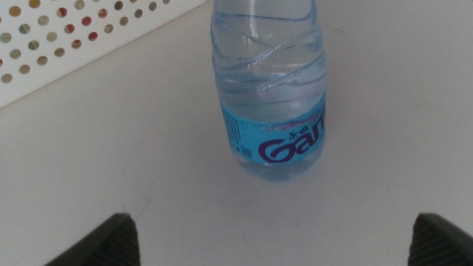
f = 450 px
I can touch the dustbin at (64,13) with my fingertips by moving 160 mm left, 27 mm up and 274 mm forward.
